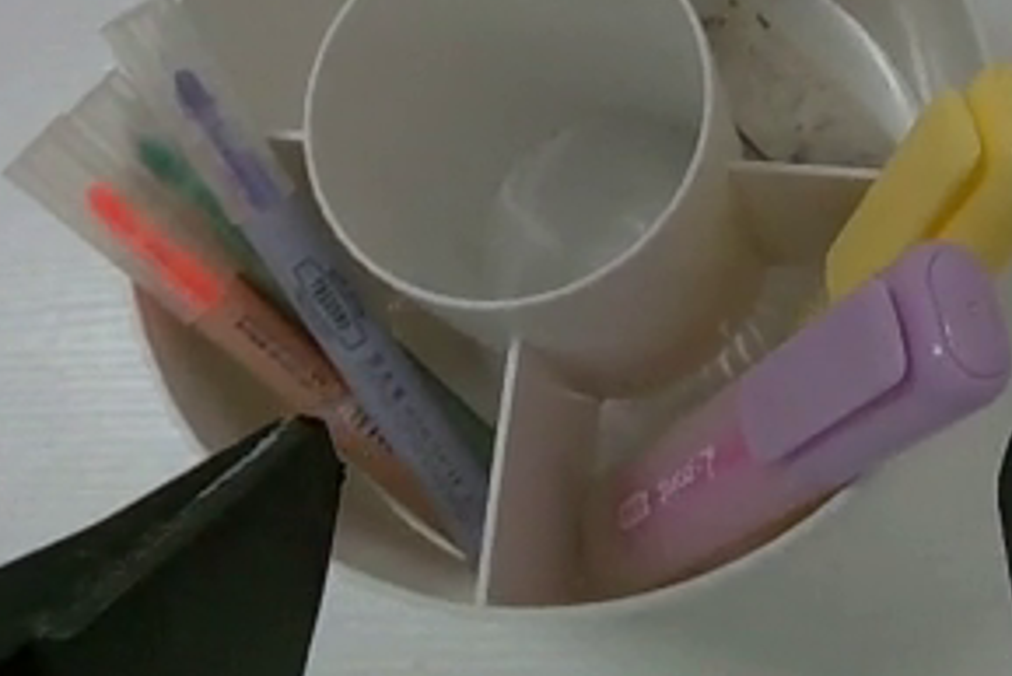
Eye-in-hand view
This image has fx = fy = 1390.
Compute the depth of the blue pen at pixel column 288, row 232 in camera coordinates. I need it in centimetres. 22.9
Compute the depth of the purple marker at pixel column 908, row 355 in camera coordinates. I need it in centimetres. 18.6
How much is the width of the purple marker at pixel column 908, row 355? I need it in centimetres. 2.2
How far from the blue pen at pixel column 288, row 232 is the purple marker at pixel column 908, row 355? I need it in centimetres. 10.5
